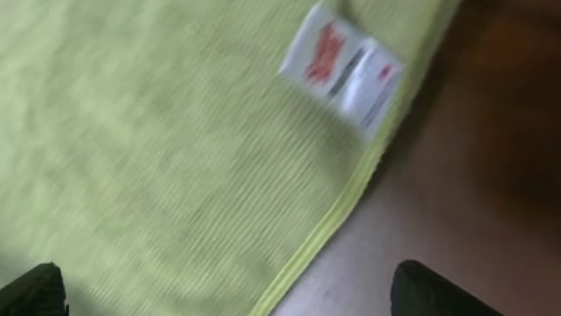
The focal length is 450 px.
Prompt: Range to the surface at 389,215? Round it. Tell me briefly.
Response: 13 centimeters.

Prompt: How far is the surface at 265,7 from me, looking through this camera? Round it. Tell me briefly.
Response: About 14 centimeters.

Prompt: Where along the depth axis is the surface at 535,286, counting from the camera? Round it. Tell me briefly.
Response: Looks like 12 centimeters.

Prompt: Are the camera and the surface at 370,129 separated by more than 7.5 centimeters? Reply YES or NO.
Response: YES

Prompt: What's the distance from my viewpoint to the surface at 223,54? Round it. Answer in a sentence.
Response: The surface at 223,54 sits about 15 centimeters away.

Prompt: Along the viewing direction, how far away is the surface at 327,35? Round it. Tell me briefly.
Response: Maybe 13 centimeters.

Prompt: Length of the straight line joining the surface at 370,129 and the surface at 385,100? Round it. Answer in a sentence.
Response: I'd say 1 centimeter.

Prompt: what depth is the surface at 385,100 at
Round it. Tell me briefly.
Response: Approximately 13 centimeters.

